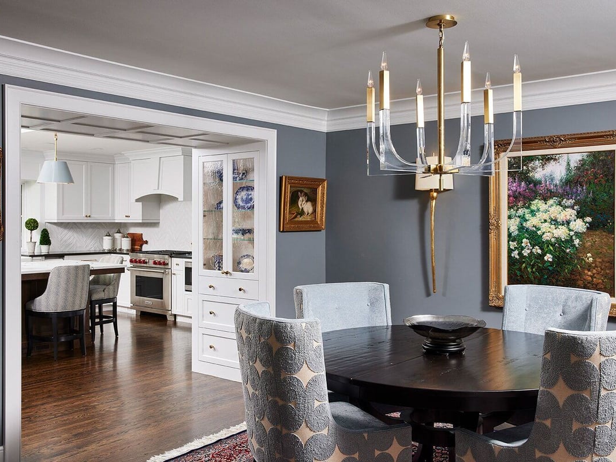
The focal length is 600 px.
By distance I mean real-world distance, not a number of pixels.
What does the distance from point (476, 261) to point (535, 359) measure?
2.05 meters

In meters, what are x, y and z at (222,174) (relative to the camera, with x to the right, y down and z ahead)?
(-0.75, -0.50, 5.25)

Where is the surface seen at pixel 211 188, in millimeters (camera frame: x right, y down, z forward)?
(-870, -381, 5343)

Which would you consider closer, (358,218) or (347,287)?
(347,287)

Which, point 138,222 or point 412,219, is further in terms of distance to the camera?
point 138,222

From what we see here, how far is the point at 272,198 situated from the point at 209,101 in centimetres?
99

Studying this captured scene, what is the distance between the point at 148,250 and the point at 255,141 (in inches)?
183

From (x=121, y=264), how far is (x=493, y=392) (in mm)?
5577

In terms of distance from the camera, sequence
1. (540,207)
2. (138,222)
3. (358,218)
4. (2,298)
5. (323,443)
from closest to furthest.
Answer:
(323,443) → (2,298) → (540,207) → (358,218) → (138,222)

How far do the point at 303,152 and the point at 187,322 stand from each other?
3534mm

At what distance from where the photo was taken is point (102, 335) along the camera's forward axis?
22.4ft

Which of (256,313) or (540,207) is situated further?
(540,207)

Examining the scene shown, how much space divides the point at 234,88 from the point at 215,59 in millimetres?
782

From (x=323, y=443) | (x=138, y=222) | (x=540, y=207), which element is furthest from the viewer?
(x=138, y=222)

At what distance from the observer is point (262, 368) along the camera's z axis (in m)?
2.22

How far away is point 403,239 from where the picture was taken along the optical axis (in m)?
4.99

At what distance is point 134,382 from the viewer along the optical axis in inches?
196

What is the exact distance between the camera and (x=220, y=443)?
11.9ft

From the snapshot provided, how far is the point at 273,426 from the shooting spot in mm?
2228

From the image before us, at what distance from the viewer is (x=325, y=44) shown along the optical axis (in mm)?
3297

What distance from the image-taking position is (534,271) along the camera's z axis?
4.30 metres

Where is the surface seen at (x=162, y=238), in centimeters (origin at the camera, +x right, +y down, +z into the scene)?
(-217, 11, 889)

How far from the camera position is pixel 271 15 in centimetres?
282
